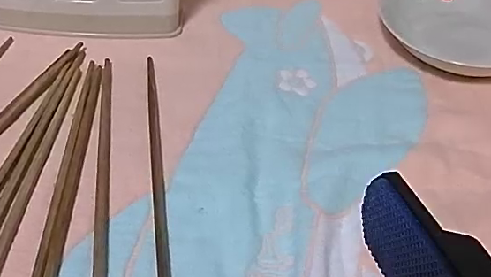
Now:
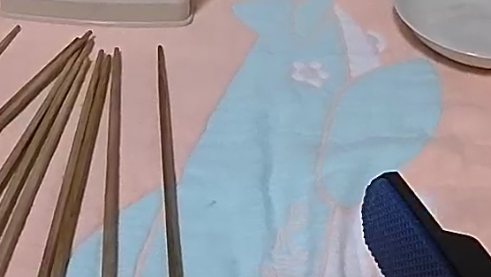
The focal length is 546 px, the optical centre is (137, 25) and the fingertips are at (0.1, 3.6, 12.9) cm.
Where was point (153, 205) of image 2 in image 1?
[143, 211]
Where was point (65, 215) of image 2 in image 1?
[57, 221]
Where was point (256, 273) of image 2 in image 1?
out of view
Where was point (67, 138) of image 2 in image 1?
[59, 147]
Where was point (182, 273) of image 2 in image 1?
out of view
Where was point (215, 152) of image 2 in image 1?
[203, 159]
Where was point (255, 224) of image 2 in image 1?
[242, 229]
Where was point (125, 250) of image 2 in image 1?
[115, 255]
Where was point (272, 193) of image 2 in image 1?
[258, 199]
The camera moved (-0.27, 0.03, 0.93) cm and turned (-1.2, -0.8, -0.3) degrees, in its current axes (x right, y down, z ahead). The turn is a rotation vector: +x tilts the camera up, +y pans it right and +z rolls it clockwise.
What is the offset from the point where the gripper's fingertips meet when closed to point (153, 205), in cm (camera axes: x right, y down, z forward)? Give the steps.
Match in image 1: (143, 211)
Lens distortion: small
Corrected for the turn = (143, 211) rotated by (1.2, 0.8, 0.3) degrees = (150, 198)
Parallax in y = 198 - 205 = -7 px, too small to triangulate
Estimated depth ~ 32.8 cm
Right of the camera ~ 1.0 cm
Down from the camera ~ 11.2 cm
Offset = (right, down, depth) - fingertips = (1.0, 11.2, 32.8) - (0.1, 3.6, 12.9) = (0.9, 7.6, 19.9) cm
Between the fingers? no
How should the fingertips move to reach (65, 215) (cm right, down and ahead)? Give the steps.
Match in image 1: (57, 221)
Lens distortion: too large to triangulate
Estimated depth ~ 31.8 cm
Right of the camera ~ -4.4 cm
Down from the camera ~ 11.6 cm
Offset = (right, down, depth) - fingertips = (-4.4, 11.6, 31.8) - (0.1, 3.6, 12.9) = (-4.5, 8.0, 18.9) cm
Between the fingers? no
